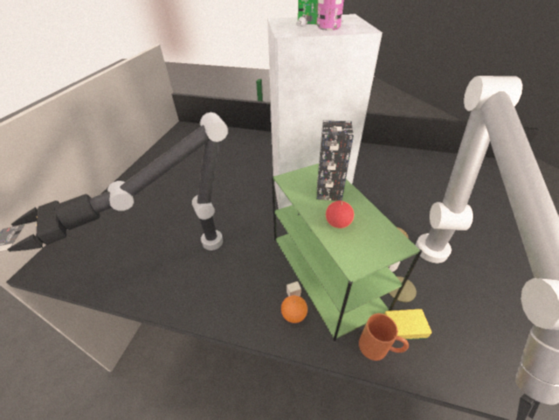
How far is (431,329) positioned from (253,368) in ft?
3.450

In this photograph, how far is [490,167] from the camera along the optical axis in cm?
137.4

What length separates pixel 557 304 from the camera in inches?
18.04

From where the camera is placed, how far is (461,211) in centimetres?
86.4

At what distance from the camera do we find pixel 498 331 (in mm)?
820

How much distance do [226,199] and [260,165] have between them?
0.905ft

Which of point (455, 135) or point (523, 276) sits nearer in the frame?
point (523, 276)

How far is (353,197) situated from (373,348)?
15.37 inches

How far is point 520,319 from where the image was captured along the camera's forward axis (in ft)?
2.763

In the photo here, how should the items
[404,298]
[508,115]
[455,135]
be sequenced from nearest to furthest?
[508,115], [404,298], [455,135]

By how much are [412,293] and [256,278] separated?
1.625ft

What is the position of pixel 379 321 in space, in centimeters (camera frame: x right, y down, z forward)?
(26.4, 29.4, 76.7)

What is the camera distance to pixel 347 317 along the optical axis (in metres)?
0.850

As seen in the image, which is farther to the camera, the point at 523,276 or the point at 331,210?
the point at 523,276

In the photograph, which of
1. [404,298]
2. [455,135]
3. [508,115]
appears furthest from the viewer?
[455,135]

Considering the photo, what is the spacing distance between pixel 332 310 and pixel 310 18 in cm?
84.9

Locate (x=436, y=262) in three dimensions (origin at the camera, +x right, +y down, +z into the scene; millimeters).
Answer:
(531, 176, 983)

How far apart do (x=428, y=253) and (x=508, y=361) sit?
1.136 ft

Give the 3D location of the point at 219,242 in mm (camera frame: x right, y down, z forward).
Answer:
(-214, 117, 1040)

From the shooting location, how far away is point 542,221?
0.534m

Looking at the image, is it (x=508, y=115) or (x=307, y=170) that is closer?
(x=508, y=115)

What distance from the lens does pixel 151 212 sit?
1194 mm

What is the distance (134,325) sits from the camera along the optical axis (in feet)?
5.521
